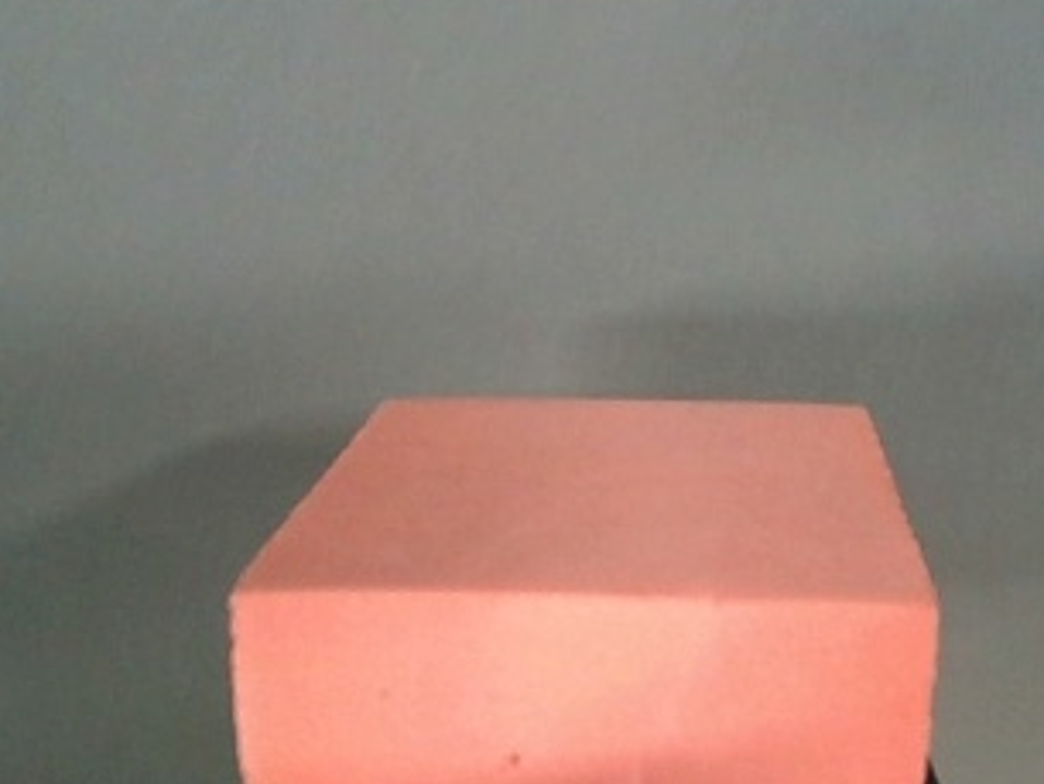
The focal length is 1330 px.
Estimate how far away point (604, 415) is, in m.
0.163
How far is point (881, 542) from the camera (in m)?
0.128
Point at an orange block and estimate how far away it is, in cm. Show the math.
Position in the image: (590, 662)
Endpoints: (241, 749), (925, 749)
Size in the image = 925 - 241 = 684 px
Physical size: about 6.1 cm
Distance from the camera = focal length * physical size / size in the image = 1330 * 6.1 / 684 = 11.9 cm
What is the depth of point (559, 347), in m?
0.233
